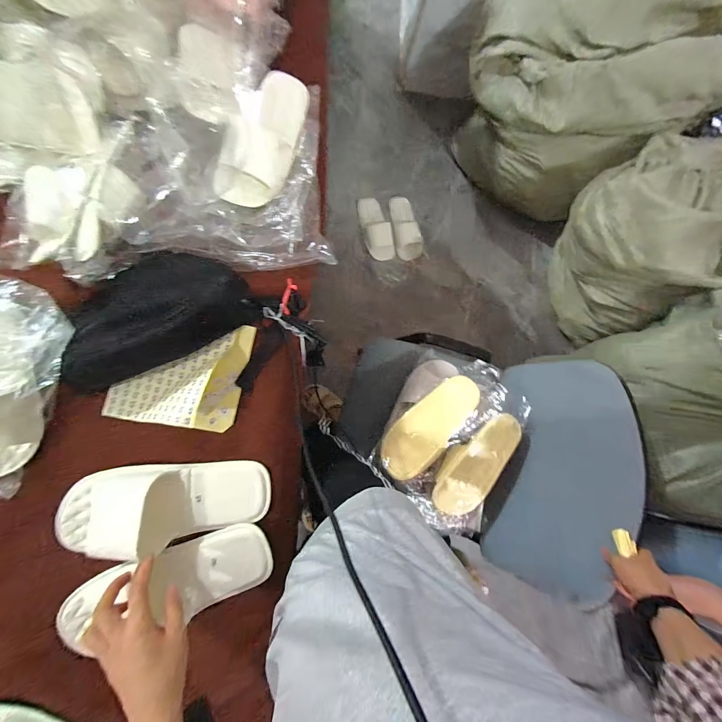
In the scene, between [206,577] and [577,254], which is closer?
[206,577]

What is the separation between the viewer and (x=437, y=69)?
1312mm

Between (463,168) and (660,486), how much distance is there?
1.374 meters

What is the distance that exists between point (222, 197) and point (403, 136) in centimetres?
136.5

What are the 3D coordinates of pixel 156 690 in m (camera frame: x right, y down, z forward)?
(-0.205, 0.330, 0.328)

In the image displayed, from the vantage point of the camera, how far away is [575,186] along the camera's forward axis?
1200 mm

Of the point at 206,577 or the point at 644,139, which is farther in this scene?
the point at 644,139

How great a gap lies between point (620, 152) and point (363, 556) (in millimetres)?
1423

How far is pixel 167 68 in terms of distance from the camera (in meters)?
0.456

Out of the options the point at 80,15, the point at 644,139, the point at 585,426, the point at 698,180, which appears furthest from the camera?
the point at 644,139

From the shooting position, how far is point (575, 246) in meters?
1.155

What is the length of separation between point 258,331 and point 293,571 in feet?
1.143

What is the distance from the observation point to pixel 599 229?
1042mm

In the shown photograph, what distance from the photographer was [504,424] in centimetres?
72.7

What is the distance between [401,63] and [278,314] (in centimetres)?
151.7

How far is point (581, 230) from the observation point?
109.2 cm

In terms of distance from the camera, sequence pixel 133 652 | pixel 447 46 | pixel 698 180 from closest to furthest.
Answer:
pixel 133 652
pixel 698 180
pixel 447 46

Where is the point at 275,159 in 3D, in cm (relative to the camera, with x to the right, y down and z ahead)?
(-13.3, -31.2, 50.6)

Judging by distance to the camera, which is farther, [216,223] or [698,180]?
[698,180]

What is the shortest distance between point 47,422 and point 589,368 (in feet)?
3.120

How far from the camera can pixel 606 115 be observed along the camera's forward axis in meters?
1.002

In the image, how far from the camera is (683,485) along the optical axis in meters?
0.691

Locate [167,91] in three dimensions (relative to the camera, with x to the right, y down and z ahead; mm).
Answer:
(-268, -375, 456)
